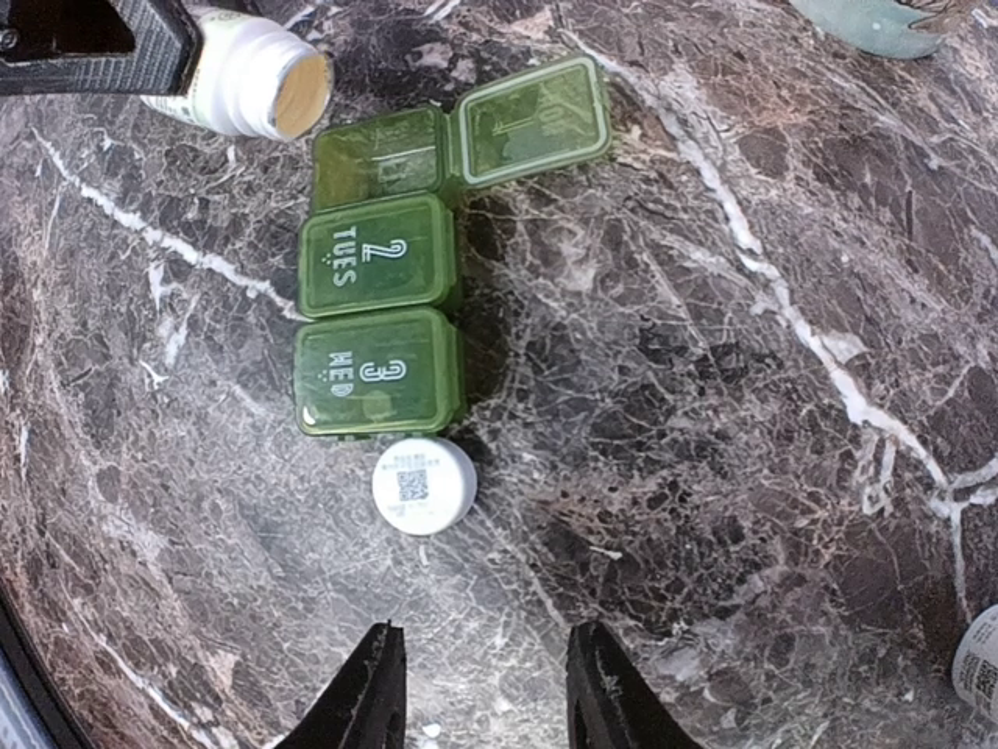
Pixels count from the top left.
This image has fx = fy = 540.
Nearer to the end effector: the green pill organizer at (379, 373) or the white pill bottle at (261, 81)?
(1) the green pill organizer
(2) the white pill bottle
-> (1) the green pill organizer
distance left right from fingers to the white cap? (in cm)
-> left by 1.6 cm
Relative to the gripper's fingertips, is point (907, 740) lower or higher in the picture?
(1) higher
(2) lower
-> (2) lower
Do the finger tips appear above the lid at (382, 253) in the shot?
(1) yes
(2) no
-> (2) no
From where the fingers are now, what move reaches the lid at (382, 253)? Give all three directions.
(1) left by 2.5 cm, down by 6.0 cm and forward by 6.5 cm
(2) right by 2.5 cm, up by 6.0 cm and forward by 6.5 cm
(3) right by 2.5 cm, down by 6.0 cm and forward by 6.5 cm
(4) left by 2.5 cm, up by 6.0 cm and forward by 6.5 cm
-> (4) left by 2.5 cm, up by 6.0 cm and forward by 6.5 cm
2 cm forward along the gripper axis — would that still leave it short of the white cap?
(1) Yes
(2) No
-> (1) Yes
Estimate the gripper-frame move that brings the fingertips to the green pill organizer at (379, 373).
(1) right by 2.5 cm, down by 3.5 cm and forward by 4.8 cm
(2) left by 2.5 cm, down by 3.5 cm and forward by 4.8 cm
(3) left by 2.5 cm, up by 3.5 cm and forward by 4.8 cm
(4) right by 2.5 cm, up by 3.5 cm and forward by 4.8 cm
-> (3) left by 2.5 cm, up by 3.5 cm and forward by 4.8 cm
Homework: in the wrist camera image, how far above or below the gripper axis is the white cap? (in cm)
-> up by 0.6 cm
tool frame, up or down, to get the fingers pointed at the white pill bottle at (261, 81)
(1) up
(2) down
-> (1) up
